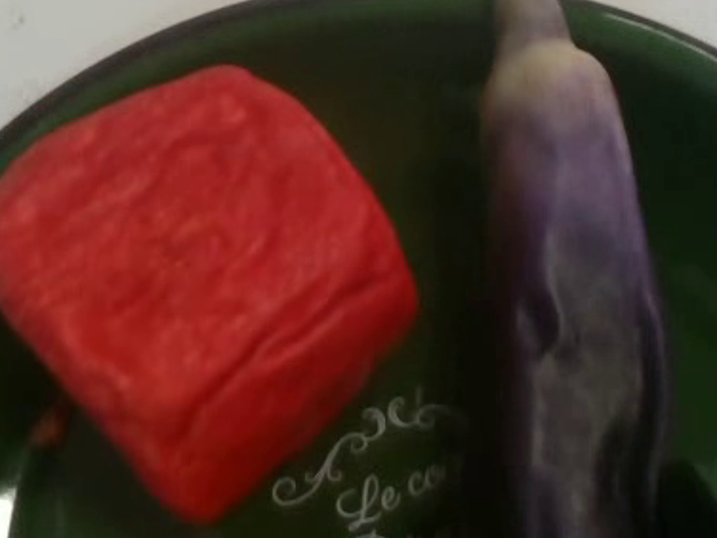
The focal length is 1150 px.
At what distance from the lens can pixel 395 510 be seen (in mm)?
224

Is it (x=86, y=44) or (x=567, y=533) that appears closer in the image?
(x=567, y=533)

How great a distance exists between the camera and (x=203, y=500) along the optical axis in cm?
18.8

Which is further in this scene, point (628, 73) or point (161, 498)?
point (628, 73)

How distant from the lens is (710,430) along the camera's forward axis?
223mm

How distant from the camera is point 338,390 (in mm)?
197

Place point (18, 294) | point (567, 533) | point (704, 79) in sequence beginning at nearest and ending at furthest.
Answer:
point (567, 533), point (18, 294), point (704, 79)

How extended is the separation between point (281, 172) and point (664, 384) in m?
0.068

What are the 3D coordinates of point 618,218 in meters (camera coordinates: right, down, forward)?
(0.039, -0.008, 0.174)

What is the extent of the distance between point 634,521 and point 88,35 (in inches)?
6.36

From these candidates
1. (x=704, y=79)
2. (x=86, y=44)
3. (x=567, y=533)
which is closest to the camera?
(x=567, y=533)

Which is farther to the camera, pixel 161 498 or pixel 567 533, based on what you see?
pixel 161 498

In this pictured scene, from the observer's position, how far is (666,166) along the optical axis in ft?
0.744

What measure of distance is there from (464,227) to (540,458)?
0.270ft

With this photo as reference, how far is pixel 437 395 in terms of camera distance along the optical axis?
0.231 m

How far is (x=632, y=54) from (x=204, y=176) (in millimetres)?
87

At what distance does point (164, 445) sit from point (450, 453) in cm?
7.0

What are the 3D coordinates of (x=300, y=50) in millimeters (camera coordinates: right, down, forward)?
(-11, -43, 229)

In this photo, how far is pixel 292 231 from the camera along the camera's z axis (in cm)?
18.3

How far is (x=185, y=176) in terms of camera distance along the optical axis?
185mm

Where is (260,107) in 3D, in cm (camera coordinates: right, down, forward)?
(-1.6, -2.6, 19.1)

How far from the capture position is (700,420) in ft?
0.733

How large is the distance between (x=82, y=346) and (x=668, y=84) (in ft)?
0.392
